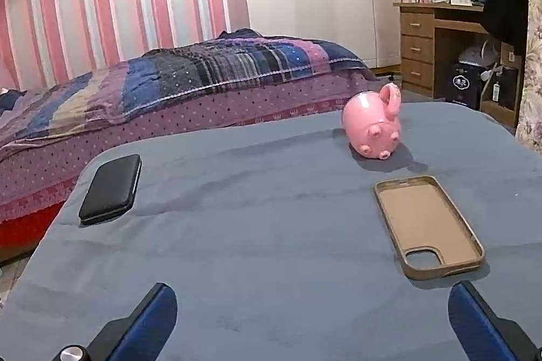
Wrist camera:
Query: What does the pink pig-shaped mug near (x=369, y=118) measure across?
A) 7.8 cm
B) 1.7 cm
C) 0.8 cm
D) 3.6 cm
Result: A
Query: Please identify which of the tan phone case near (x=423, y=221) and the pink pig-shaped mug near (x=369, y=118) is nearest the camera.
A) the pink pig-shaped mug
B) the tan phone case
Result: B
Query: Let me check the distance from the pink pig-shaped mug near (x=369, y=118) to the tan phone case near (x=423, y=221).
A) 16.3 cm
B) 10.5 cm
Result: A
